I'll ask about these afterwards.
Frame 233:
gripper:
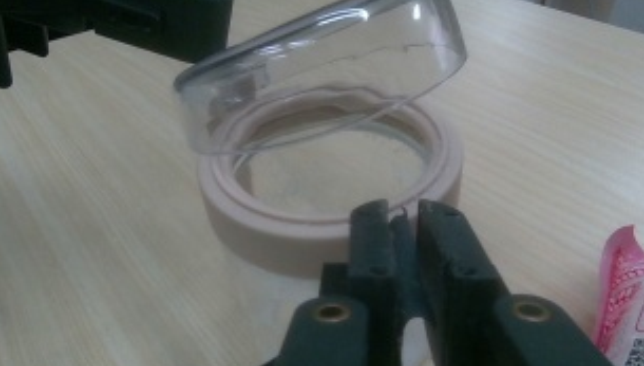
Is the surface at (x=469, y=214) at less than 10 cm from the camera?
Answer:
No
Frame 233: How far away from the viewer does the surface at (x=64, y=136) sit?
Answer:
33.1 cm
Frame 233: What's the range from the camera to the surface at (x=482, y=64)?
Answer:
37.7 cm
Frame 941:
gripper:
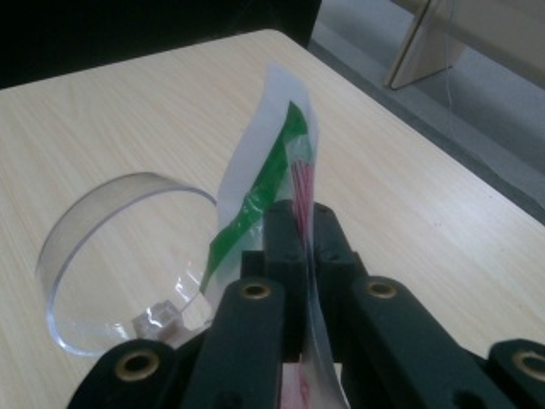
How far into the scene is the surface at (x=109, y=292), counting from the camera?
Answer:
28.4 cm
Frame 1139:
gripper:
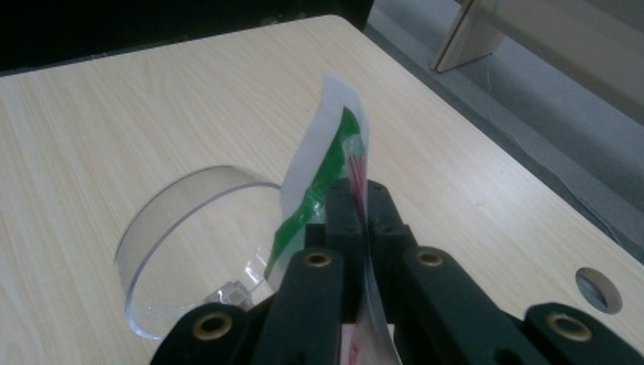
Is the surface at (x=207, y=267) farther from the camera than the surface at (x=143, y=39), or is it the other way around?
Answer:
The surface at (x=143, y=39)
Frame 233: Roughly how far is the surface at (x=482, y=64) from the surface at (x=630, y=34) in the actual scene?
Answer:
15.9 cm
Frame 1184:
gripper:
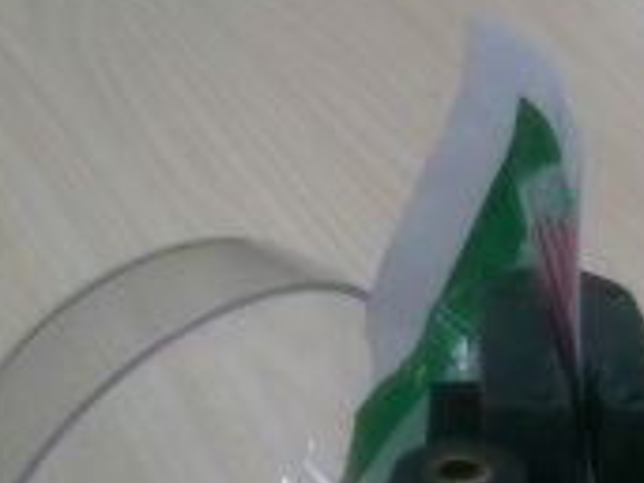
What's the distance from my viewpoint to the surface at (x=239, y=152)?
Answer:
38.1 cm
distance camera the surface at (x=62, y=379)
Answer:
11.3 cm
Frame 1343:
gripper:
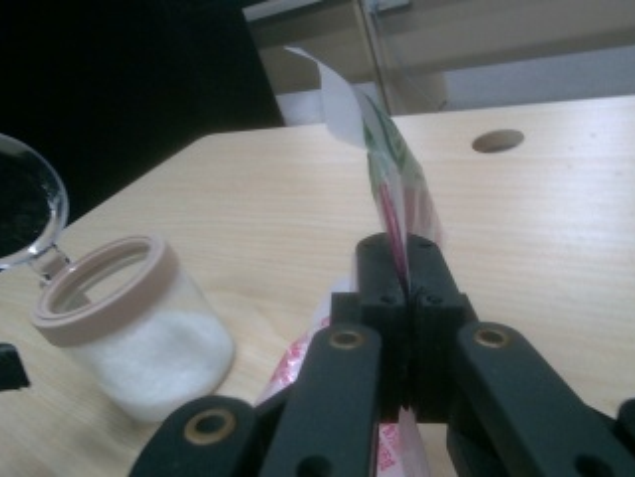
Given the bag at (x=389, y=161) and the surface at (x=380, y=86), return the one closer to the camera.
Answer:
The bag at (x=389, y=161)
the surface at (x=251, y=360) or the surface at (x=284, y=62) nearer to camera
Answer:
The surface at (x=251, y=360)
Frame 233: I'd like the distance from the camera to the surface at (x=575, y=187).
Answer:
25.2 cm
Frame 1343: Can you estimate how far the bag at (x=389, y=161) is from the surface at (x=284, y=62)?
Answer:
212.1 cm
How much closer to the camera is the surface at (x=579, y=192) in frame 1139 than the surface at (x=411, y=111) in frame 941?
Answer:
28.5 cm
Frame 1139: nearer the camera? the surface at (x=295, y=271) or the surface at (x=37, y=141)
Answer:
The surface at (x=295, y=271)
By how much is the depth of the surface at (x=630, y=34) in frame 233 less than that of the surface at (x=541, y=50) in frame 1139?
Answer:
101.7 cm
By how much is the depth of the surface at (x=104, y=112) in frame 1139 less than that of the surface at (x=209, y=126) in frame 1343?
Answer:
100.4 cm
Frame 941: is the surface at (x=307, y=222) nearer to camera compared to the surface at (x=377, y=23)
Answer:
Yes
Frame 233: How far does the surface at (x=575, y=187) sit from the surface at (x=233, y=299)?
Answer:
19.7 cm
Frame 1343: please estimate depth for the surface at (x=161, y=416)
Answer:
26.8 cm
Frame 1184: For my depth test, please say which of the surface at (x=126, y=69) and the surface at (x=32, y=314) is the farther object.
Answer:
The surface at (x=126, y=69)
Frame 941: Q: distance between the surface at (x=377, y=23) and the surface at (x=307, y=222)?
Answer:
254.6 cm
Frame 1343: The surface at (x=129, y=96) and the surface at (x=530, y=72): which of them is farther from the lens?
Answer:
The surface at (x=530, y=72)
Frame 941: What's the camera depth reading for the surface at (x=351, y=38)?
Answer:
212.6 cm
